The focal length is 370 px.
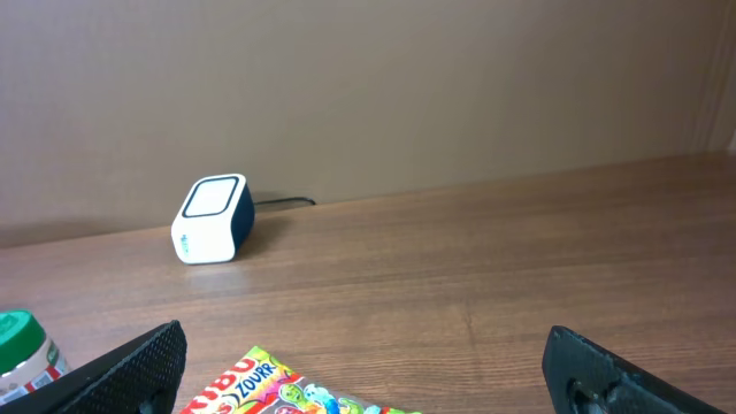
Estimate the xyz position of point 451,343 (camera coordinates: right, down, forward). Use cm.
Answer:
(7.6, 12.1, 32.8)

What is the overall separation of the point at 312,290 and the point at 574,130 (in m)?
0.474

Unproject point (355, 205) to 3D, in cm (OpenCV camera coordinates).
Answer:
(-1.5, 0.0, 62.3)

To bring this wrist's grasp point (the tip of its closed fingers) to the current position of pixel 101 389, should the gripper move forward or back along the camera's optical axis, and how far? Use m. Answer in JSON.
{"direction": "back", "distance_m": 0.029}

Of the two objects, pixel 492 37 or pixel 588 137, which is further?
pixel 588 137

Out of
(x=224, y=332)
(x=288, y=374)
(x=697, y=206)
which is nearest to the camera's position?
(x=288, y=374)

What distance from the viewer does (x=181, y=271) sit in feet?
1.673

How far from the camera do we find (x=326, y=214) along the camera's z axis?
0.608 metres

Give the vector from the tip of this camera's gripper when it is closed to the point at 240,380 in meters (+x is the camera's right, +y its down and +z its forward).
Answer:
(-0.093, 0.096, 0.184)

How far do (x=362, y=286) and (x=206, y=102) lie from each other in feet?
1.254

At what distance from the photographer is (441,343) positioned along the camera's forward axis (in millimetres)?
329

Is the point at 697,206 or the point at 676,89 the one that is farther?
the point at 676,89

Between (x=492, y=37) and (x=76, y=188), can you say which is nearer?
(x=492, y=37)

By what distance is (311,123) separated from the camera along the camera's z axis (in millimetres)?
588

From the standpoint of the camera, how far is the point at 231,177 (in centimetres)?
56.8

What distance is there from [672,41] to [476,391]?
0.570m

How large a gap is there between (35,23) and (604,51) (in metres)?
0.817

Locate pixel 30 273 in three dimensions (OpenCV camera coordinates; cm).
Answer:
(-52.4, 10.6, 57.9)

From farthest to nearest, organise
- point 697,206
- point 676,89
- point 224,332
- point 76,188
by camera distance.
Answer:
1. point 76,188
2. point 676,89
3. point 697,206
4. point 224,332

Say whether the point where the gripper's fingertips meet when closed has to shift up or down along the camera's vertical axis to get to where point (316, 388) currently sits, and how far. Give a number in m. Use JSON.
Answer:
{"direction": "down", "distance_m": 0.101}

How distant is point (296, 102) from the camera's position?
57.5 cm

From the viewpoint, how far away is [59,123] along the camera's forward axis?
1.946 feet

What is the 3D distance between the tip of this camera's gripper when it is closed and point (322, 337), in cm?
28.1

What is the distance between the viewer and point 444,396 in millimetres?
282

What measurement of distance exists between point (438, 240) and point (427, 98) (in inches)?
8.86

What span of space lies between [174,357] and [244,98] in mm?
541

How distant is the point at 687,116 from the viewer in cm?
57.3
